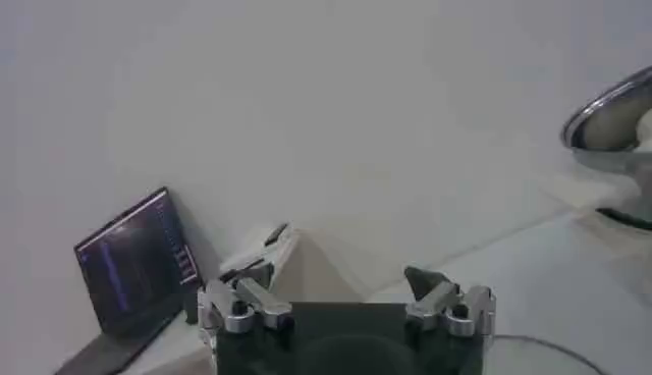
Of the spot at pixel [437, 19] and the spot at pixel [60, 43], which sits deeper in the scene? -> The spot at pixel [60, 43] is deeper.
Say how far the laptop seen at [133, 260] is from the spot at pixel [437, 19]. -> ~84.8 cm
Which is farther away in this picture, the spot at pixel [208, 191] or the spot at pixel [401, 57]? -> Farther: the spot at pixel [208, 191]
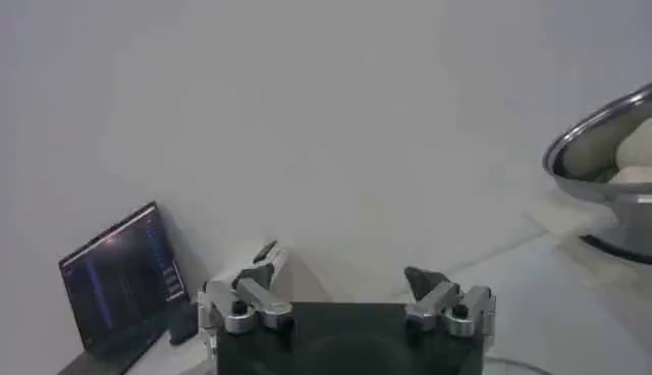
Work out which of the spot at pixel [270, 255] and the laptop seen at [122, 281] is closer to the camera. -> Going with the spot at pixel [270, 255].
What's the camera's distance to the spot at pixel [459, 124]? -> Approximately 62.0 cm.
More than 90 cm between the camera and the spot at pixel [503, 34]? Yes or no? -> No.
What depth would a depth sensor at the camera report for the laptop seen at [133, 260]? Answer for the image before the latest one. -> Close to 81.9 cm.
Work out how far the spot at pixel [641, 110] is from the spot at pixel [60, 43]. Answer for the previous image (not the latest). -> I get 105.2 cm.
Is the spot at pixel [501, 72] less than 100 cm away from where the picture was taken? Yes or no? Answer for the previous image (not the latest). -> Yes.
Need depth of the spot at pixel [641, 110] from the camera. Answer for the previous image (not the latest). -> The depth is 39.2 cm.
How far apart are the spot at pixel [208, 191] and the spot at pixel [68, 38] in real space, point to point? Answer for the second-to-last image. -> Somewhere around 45.4 cm.
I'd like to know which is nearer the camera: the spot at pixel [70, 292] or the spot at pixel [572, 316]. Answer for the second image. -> The spot at pixel [572, 316], I think.
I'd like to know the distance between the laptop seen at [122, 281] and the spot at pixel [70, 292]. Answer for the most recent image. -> Looks like 17.4 cm.
